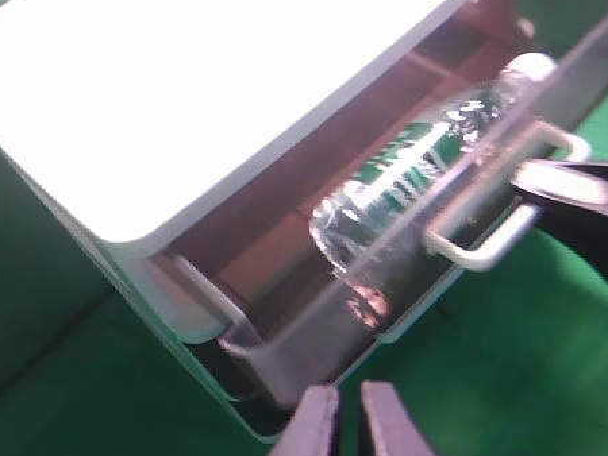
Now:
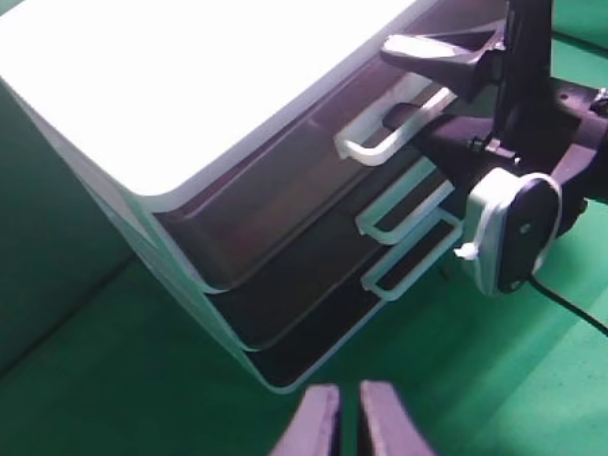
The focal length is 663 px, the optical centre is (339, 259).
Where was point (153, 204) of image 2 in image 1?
[124, 250]
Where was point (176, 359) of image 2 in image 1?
[155, 404]
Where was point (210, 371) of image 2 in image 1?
[192, 418]
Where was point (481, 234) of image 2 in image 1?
moved
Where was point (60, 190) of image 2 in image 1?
[30, 222]
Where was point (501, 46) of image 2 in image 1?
moved
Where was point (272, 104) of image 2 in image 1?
[260, 137]
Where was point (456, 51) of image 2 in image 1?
moved
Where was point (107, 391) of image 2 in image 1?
[79, 439]
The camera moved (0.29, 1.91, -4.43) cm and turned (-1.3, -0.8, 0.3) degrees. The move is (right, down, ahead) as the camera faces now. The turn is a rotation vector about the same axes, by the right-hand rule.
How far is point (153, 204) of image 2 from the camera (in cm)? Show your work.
In image 1: (124, 250)
Lens distortion: small
With the camera's turn undone = (124, 250) rotated by (1.3, 0.8, -0.3) degrees = (134, 236)
Shift in y = 236 - 204 = 32 px
Pixels from centre = 236 - 259 = -23 px
Depth = (focal length × move down - pixels from centre × move ahead) / shift = (663 × 1.91 - (-23) × (-4.43)) / 32 = (1266.33 - 101.89) / 32 = 1164.44 / 32 = 36.4 cm
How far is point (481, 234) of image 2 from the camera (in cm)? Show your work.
In image 1: it moved, so can't triangulate
Estimated depth ≈ 33.7 cm
